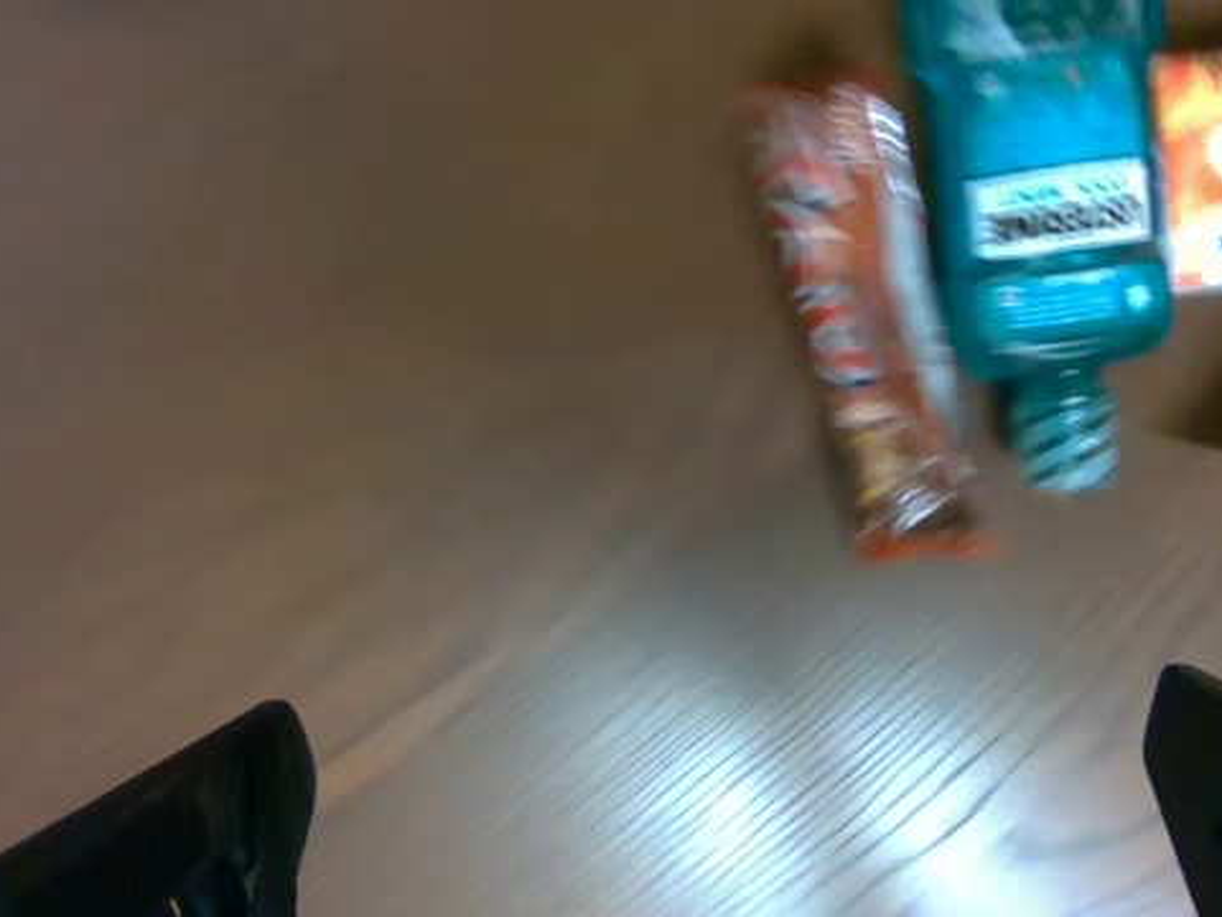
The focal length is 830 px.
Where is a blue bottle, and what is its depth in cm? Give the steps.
Pixel: (1027, 64)
Edge pixels: (936, 247), (1158, 241)
Size in pixels = √((1158 − 936)² + (247 − 241)²) = 222 px
Physical size ≈ 6.9 cm
Depth = focal length × physical size / size in pixels = 830 × 6.9 / 222 = 25.8 cm
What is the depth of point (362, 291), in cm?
29.2
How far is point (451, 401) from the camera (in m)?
0.299
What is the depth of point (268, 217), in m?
0.286
